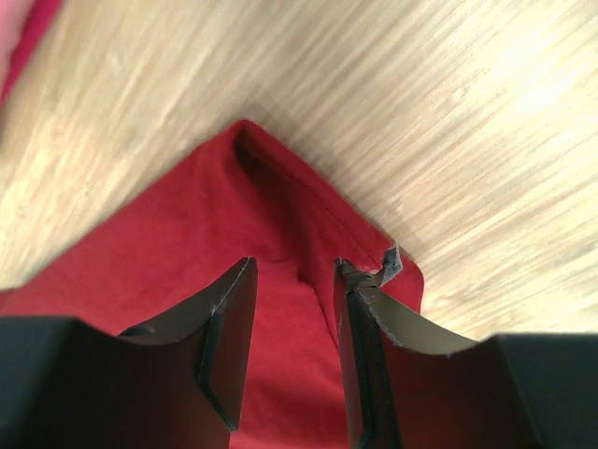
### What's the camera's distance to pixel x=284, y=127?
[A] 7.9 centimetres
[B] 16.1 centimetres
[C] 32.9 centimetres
[B]

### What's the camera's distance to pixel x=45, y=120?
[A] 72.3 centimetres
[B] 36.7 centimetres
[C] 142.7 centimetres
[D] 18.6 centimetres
[D]

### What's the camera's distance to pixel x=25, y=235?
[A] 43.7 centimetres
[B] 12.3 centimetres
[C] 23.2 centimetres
[C]

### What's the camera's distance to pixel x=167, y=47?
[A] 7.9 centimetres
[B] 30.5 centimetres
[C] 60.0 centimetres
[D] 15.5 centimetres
[D]

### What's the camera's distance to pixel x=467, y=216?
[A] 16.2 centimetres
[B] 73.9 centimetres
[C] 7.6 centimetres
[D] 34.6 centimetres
[A]

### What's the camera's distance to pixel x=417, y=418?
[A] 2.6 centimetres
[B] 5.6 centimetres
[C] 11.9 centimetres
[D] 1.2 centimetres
[B]

